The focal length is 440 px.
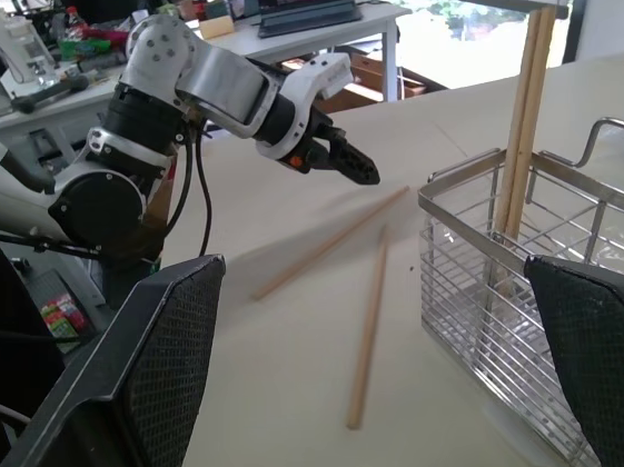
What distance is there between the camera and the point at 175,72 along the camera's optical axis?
33.7 cm

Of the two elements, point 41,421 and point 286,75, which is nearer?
point 41,421

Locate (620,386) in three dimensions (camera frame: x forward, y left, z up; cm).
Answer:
(6.9, -4.9, -2.5)

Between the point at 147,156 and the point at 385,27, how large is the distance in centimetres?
109.8

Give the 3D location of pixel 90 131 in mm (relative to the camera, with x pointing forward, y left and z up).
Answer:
(338, 171, 79)

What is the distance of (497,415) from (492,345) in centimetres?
4.6

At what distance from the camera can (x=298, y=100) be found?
1.291 ft

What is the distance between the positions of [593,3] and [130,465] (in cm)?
130.8

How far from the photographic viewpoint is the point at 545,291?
0.093 m

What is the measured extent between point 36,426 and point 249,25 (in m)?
1.519

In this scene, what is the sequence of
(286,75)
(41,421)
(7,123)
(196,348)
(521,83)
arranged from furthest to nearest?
1. (7,123)
2. (286,75)
3. (521,83)
4. (196,348)
5. (41,421)

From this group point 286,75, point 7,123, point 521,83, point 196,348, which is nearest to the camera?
point 196,348

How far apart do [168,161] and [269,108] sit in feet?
0.314

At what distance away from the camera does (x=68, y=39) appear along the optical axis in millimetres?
1325

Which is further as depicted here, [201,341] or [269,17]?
[269,17]

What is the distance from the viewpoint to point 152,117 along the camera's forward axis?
1.119 feet

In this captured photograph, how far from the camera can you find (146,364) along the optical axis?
2.43 inches

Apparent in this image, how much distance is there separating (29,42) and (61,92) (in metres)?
0.224

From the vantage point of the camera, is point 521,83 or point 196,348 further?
point 521,83

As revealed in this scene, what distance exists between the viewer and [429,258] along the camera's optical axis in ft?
0.993

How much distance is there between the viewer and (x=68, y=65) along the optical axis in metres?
1.326

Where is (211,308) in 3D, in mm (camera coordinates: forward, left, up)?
(92, 21, -16)

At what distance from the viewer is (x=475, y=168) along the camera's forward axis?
271mm
